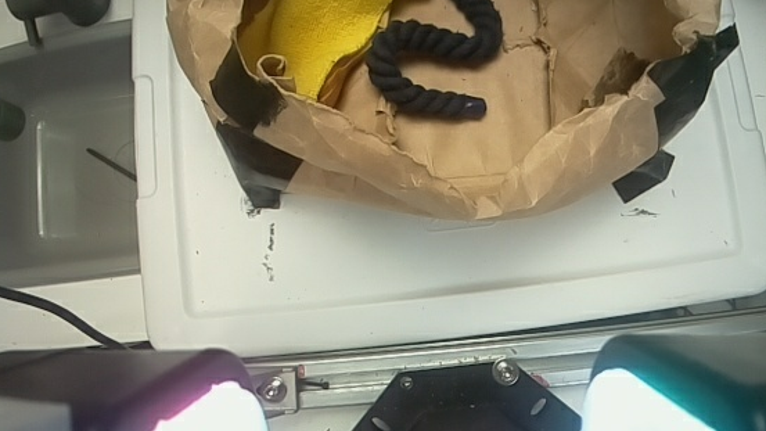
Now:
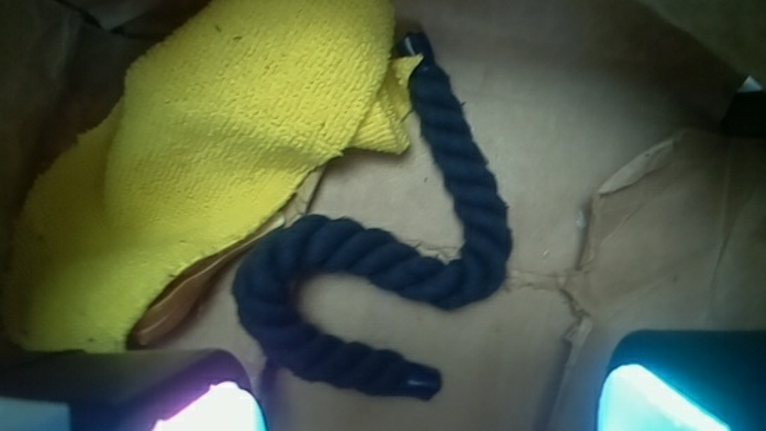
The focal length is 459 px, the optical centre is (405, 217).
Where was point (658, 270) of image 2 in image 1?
[581, 17]
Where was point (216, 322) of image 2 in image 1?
[349, 99]
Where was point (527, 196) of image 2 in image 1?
[504, 0]
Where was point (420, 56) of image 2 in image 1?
out of view
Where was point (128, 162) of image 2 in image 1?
[283, 17]
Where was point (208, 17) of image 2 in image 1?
out of view
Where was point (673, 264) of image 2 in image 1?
[588, 12]
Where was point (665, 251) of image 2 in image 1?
[582, 6]
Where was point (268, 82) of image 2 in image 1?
out of view
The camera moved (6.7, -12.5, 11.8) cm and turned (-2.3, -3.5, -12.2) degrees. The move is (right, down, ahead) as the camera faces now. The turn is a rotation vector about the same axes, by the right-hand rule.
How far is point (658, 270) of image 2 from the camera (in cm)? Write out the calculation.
Same point in image 1: (581, 17)
Lens distortion: small
With the camera's turn undone = (581, 17) rotated by (2.3, 3.5, 12.2) degrees = (660, 36)
Shift in y = 36 - 270 = -234 px
Pixels from centre = 36 - 217 = -181 px
Depth = (focal length × move down - pixels from centre × move ahead) / shift = (459 × (-12.5) - (-181) × 11.8) / (-234) = (-5737.5 - (-2135.8)) / (-234) = -3601.7 / (-234) = 15.4 cm
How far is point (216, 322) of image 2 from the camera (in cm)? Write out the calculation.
Same point in image 1: (349, 99)
Lens distortion: small
With the camera's turn undone = (349, 99) rotated by (2.3, 3.5, 12.2) degrees = (405, 73)
Shift in y = 73 - 322 = -249 px
Pixels from centre = 73 - 217 = -144 px
Depth = (focal length × move down - pixels from centre × move ahead) / shift = (459 × (-12.5) - (-144) × 11.8) / (-249) = (-5737.5 - (-1699.2)) / (-249) = -4038.3 / (-249) = 16.2 cm
